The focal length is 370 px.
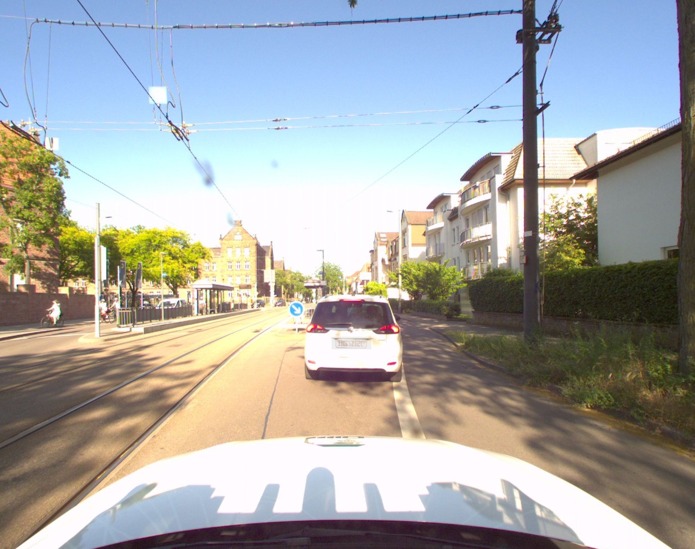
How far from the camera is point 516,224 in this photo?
24.4 m

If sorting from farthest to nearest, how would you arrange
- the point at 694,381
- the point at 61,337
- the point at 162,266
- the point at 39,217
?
the point at 162,266, the point at 39,217, the point at 61,337, the point at 694,381

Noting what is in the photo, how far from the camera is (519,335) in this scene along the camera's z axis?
828 centimetres

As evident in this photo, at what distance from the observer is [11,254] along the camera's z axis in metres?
30.6

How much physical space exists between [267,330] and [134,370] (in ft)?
35.0

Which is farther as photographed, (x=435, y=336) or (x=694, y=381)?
(x=435, y=336)

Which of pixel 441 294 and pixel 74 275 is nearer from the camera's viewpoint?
pixel 441 294

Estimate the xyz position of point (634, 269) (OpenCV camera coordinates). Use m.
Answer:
(7.35, -0.10, 9.82)

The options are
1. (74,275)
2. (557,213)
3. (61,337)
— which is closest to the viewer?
(61,337)

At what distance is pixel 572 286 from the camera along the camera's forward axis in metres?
11.9

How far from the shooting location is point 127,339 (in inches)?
579

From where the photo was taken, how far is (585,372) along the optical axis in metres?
5.70

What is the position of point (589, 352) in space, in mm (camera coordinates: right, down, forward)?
(3604, 1159, 5603)

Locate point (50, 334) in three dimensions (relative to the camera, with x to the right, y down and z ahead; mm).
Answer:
(-14920, 2969, 17505)

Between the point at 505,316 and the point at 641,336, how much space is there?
33.9ft

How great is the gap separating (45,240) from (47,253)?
24.2ft

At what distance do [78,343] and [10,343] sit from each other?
11.0 feet

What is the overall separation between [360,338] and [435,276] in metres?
23.6

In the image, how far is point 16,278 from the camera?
112 feet

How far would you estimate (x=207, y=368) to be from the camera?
26.3 feet

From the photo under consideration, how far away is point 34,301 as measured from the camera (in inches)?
962

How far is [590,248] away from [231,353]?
17.4 meters

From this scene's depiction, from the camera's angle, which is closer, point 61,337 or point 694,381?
point 694,381
